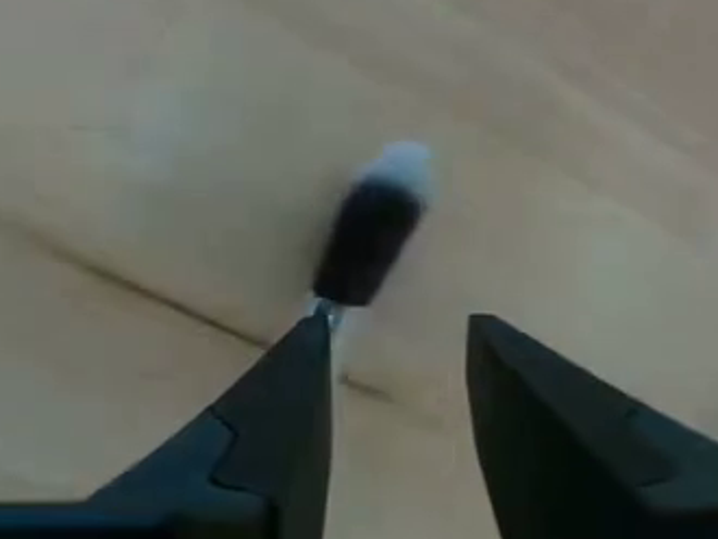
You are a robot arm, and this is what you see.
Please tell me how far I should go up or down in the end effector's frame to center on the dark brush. 1.1 centimetres up
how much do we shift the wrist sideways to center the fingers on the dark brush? 0.6 centimetres to the left
